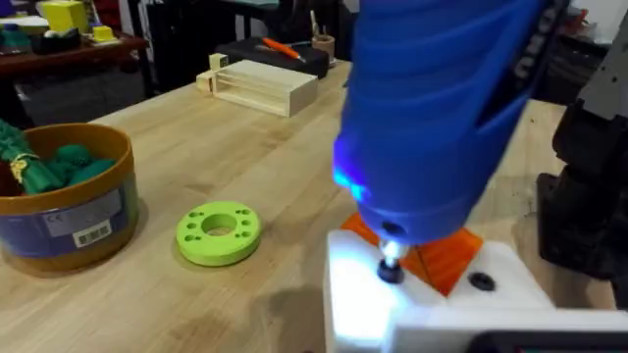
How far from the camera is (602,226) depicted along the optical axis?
416 mm

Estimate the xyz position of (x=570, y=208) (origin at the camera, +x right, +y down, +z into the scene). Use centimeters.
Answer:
(30.9, 3.4, 42.5)

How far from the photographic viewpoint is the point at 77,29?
1298mm

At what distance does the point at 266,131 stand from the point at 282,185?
0.164 m

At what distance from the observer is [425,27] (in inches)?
3.53

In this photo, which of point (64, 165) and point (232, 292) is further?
point (64, 165)

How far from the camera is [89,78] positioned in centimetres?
315.2

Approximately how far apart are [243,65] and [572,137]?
1.962 feet

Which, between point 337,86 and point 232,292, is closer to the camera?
point 232,292

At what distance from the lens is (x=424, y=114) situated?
0.322 feet

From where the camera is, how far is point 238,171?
514mm

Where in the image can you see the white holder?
(431, 300)

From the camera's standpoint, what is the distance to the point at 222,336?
30.1cm

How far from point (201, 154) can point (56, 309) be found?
28.3 centimetres

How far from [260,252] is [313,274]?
63 millimetres

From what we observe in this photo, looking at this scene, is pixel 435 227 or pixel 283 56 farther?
pixel 283 56

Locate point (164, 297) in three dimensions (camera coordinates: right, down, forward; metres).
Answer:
(-0.135, 0.108, 0.329)

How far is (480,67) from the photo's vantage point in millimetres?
91
